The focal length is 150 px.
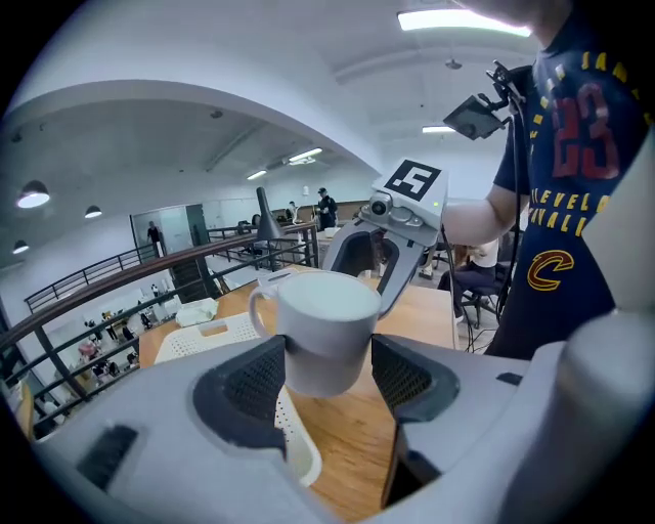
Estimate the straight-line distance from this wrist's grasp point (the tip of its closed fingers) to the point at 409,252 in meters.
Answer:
0.112

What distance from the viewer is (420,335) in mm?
419

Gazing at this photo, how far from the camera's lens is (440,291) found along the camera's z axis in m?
0.626

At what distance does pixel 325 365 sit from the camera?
87 millimetres

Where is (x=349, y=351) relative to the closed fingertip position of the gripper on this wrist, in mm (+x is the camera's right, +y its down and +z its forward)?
(6, 3, -24)

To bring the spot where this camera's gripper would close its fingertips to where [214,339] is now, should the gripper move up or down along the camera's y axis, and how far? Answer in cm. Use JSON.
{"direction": "down", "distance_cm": 14.9}

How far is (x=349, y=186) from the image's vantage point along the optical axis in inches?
189.43

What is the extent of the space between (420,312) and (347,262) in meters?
0.496

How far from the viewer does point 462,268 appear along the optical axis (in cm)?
128.5

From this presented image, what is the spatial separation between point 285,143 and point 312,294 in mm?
5252

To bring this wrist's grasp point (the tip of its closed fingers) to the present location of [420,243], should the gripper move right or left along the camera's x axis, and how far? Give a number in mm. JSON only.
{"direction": "right", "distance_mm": 94}

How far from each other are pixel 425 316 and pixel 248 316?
0.577 meters

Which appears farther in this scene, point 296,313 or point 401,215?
point 401,215

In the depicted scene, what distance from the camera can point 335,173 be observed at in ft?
16.042

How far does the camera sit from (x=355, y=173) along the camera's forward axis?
14.991 feet

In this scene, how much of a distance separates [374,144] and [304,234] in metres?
3.460

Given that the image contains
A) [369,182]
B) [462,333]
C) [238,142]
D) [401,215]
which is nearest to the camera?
[401,215]

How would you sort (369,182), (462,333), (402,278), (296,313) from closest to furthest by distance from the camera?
(296,313) < (402,278) < (462,333) < (369,182)

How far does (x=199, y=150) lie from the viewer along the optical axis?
3.112m

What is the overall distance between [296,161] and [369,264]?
535.6 centimetres

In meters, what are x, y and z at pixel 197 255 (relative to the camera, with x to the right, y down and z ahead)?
(-0.860, -0.032, 0.849)

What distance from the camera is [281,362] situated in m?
0.079

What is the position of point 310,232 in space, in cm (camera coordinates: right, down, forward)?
(-20.9, -35.3, 196.3)

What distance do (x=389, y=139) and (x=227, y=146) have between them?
4674 mm

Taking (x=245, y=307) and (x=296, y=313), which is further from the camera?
(x=245, y=307)

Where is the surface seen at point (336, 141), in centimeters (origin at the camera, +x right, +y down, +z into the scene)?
(13.8, -175.4, 195.6)

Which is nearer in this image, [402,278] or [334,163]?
[402,278]
